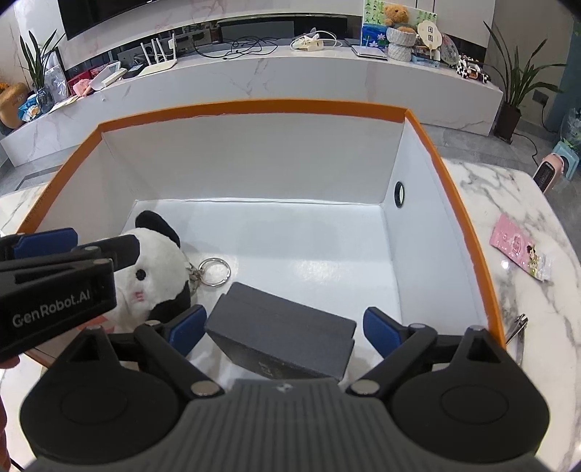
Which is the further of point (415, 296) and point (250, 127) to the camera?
point (250, 127)

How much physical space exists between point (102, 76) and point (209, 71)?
0.687 metres

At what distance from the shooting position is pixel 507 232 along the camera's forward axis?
0.246 metres

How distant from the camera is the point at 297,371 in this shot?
0.373 ft

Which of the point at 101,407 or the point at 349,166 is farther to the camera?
the point at 349,166

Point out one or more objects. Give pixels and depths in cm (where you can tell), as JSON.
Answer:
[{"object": "plush", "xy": [152, 280], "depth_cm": 16.6}, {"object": "pink packet", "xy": [520, 250], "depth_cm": 23.2}, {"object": "metal key ring", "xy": [214, 272]}, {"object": "dark grey box", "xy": [283, 338], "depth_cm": 11.7}, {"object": "orange-rimmed box", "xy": [255, 106], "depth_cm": 19.7}]

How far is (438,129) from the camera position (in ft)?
3.712

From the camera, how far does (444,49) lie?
93.0cm

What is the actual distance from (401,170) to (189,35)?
1.398m

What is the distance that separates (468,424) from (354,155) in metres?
0.224

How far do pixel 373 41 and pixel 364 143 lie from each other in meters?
1.280

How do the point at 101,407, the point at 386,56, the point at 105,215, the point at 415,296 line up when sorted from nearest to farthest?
the point at 101,407 → the point at 415,296 → the point at 105,215 → the point at 386,56

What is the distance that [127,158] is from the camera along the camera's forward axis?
0.782ft

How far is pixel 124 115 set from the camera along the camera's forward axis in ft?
3.764

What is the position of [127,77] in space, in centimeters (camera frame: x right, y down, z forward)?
(-82.3, -87.3, 103.8)

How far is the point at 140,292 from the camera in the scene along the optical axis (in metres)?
0.161

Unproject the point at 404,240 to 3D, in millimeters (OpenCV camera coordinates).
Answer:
(97, -4, 210)

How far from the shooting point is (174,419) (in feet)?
0.144
